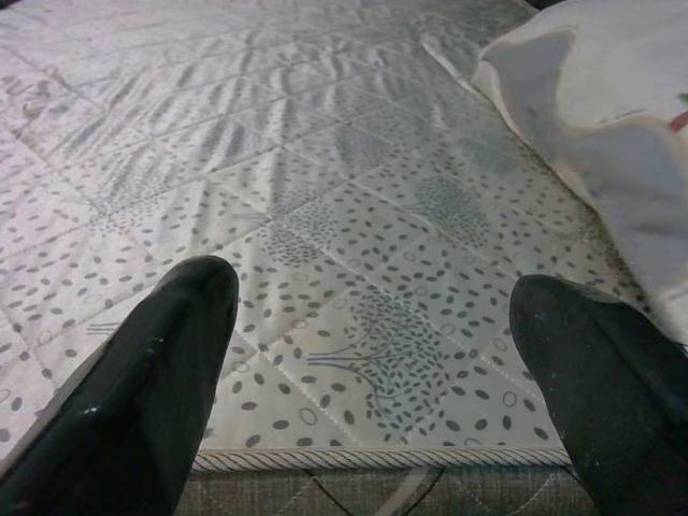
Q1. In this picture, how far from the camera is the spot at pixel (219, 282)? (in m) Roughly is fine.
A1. ~0.09 m.

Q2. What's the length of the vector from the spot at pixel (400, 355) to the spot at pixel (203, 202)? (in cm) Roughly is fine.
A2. ~22 cm.

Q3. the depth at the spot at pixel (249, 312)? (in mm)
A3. ~301 mm.

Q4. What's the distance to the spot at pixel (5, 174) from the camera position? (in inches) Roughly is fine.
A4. ~16 in.

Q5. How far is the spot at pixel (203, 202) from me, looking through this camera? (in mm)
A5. ~389 mm.

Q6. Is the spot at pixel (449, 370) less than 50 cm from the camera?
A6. Yep.

